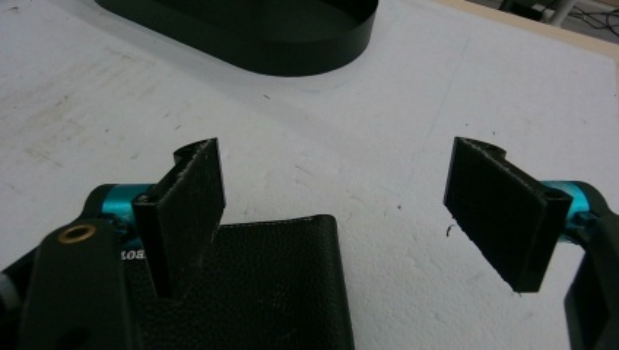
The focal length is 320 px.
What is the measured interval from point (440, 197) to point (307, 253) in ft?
0.296

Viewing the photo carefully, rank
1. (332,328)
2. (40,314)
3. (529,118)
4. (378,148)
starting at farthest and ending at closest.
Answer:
(529,118), (378,148), (332,328), (40,314)

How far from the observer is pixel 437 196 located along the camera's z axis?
0.616ft

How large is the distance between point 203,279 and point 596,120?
11.54 inches

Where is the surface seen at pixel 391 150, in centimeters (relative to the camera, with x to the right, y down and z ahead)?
(5.4, -1.5, 20.7)

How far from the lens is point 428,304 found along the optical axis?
0.494ft

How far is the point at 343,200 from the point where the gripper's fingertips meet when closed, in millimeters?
71

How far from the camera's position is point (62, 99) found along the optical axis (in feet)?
0.712

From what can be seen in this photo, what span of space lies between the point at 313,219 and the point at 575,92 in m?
0.251

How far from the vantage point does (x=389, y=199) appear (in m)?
0.184

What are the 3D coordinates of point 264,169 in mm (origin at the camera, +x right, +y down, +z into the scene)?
(-27, -3, 192)

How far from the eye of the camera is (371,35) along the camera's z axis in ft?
0.943

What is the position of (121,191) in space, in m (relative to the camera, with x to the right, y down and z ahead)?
(-0.049, 0.004, 0.082)

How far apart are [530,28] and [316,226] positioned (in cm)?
32.2

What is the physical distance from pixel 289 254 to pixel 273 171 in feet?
0.196

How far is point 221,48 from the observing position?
0.244 meters

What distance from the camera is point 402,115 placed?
0.227 metres

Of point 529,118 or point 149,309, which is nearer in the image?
point 149,309

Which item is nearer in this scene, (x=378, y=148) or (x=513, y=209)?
(x=513, y=209)

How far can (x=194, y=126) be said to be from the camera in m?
0.210

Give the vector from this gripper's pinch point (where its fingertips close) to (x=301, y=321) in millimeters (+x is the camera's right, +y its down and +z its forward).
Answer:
(-12, 55, 19)

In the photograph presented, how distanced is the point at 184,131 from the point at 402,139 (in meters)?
0.144

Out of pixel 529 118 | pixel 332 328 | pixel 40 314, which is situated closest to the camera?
pixel 40 314

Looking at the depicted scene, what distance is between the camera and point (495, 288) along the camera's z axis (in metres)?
0.157

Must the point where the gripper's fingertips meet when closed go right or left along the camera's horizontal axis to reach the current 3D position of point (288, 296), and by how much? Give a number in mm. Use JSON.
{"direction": "left", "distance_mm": 18}

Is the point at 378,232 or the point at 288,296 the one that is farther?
the point at 378,232

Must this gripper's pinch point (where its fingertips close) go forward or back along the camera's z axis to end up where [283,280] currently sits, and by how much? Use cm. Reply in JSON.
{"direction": "forward", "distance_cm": 2.9}
